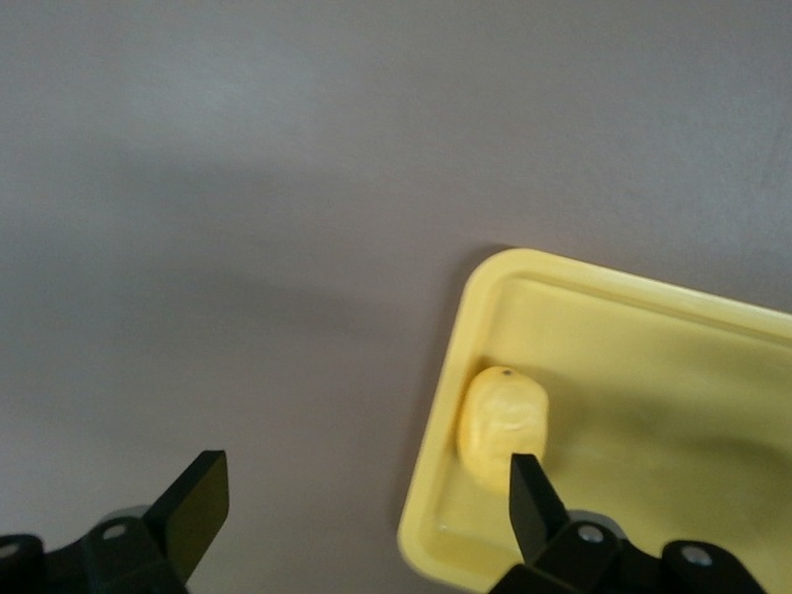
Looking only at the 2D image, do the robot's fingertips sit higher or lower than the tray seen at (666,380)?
lower

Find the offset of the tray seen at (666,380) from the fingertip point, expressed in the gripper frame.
17.6 centimetres right, 0.2 centimetres up, 13.3 centimetres forward

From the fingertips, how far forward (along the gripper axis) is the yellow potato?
12.9 centimetres

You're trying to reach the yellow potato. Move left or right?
right

